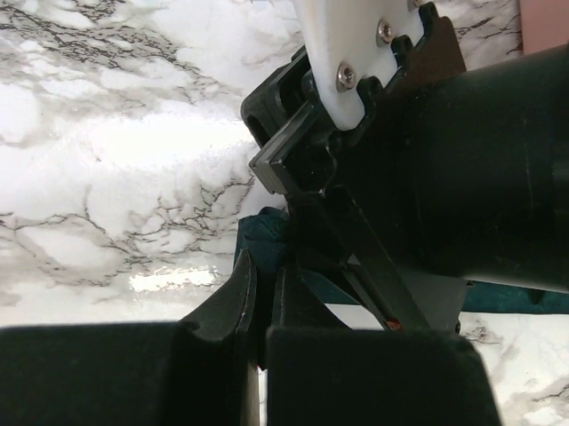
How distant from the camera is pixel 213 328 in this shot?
7.2 centimetres

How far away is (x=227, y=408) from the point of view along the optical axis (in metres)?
0.060

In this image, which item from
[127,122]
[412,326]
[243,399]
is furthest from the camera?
[127,122]

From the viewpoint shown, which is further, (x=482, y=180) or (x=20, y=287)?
(x=20, y=287)

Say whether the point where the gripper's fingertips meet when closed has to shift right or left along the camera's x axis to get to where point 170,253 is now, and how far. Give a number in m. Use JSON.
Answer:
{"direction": "left", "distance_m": 0.061}

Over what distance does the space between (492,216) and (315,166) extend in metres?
0.039

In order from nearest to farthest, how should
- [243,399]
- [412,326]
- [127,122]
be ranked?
1. [243,399]
2. [412,326]
3. [127,122]

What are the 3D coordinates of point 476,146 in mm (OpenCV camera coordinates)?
(40, -15, 72)

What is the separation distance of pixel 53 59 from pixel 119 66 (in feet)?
0.110

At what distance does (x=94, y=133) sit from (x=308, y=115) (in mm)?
158

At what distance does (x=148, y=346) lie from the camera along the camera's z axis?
3.3cm

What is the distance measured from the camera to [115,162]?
19.1 centimetres

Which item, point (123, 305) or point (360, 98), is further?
point (123, 305)

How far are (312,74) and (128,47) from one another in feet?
0.499

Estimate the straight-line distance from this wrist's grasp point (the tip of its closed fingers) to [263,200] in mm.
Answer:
58

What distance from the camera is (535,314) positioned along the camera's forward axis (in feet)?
0.732

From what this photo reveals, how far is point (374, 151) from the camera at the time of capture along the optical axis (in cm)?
7.8

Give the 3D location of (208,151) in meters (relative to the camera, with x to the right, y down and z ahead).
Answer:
(-0.043, -0.037, 0.193)

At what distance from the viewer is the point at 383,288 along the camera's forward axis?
0.318 ft

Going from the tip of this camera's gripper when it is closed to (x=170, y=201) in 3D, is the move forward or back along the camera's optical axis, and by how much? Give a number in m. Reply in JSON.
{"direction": "forward", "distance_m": 0.047}

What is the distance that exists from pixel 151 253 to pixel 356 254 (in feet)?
0.480

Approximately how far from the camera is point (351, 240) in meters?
0.086

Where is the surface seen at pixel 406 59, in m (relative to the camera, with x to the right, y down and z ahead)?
(0.030, -0.039, 0.086)

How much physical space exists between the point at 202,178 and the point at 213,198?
0.013 metres

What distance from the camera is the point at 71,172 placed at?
0.190 meters

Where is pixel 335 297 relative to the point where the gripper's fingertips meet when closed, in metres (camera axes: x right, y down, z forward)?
(0.034, 0.028, 0.052)
